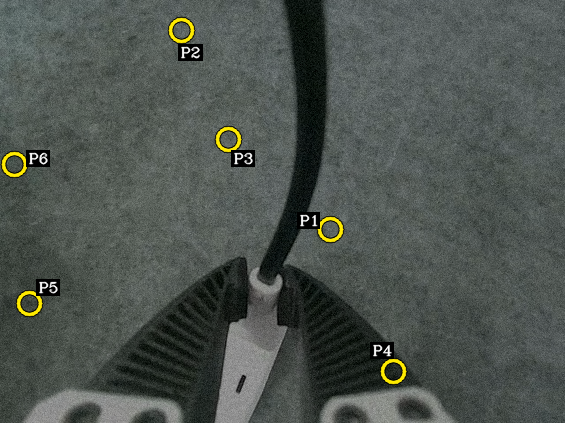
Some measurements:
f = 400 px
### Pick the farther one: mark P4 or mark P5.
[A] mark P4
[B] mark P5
B

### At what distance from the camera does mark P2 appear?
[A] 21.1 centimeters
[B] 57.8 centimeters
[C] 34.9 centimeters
A

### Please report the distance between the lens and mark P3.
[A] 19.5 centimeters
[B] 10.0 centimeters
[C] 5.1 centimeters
A

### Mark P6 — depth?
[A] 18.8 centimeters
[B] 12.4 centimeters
A

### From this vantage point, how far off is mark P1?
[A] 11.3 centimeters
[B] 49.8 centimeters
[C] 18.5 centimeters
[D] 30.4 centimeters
C

